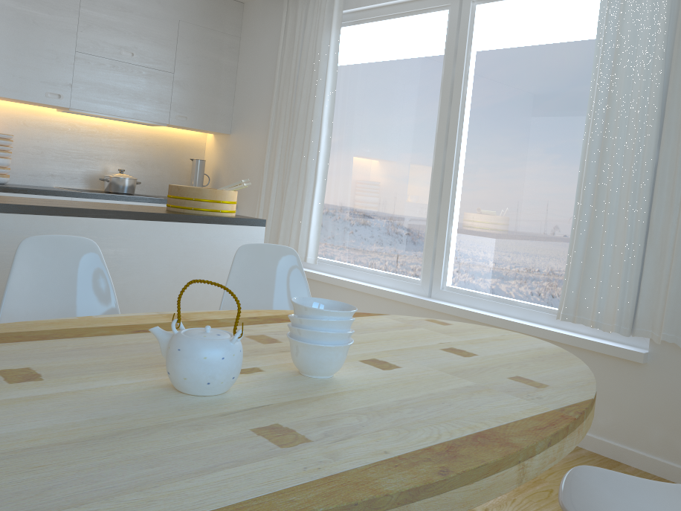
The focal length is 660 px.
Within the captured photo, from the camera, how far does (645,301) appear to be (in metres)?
3.06

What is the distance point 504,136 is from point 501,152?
3.6 inches

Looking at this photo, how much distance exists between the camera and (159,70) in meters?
5.17

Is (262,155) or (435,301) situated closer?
(435,301)

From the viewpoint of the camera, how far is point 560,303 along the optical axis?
3403mm

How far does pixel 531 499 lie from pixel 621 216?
1348 millimetres

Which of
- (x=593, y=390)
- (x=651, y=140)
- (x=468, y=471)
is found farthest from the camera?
(x=651, y=140)

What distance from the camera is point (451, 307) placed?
390 centimetres

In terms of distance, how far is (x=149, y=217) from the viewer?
123 inches

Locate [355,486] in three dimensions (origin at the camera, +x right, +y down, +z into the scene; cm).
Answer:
(2, 32, 95)

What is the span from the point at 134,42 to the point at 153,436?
4568mm

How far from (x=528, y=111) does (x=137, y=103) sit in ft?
9.92

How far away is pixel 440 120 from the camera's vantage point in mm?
4100

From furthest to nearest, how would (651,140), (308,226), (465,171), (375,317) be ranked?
(308,226), (465,171), (651,140), (375,317)

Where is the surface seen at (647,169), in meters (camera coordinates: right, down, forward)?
(1.42, -0.40, 3.02)

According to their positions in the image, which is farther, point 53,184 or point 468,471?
point 53,184

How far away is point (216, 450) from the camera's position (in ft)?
3.36

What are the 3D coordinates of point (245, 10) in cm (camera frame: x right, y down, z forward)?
(-82, -213, 557)

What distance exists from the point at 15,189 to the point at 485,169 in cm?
309

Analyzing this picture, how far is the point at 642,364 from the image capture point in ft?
10.4

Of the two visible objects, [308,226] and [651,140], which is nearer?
[651,140]

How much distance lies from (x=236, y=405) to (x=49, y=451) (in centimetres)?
35

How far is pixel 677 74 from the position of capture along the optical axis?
2.95 metres
